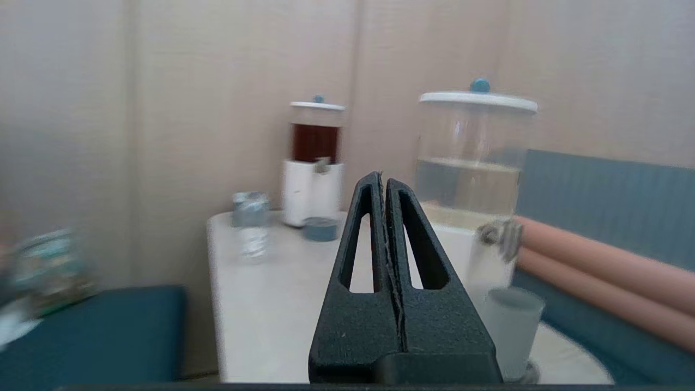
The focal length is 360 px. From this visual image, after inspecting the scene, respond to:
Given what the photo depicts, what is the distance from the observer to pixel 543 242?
147.2cm

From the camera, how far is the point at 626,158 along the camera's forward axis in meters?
1.222

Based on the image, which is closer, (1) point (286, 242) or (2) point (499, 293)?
(2) point (499, 293)

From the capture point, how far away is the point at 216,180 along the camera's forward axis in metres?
1.375

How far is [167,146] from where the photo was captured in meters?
1.288

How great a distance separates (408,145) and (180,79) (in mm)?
980

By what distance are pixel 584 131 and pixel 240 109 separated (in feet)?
4.367

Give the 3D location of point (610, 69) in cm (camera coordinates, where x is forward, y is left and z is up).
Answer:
(128.7, -96.2, 46.0)

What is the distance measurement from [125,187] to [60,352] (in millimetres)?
552

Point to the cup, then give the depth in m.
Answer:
[511,326], 0.489 m

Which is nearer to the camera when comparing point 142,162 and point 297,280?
point 297,280

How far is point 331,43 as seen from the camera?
4.706 ft

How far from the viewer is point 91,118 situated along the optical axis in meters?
1.183

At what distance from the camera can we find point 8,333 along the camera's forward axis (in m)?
0.978

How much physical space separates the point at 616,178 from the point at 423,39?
0.945 meters

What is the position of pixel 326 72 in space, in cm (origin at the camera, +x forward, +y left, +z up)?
(145.1, 8.4, 49.8)

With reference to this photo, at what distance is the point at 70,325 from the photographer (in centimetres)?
107.6

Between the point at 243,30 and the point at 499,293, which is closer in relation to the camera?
the point at 499,293
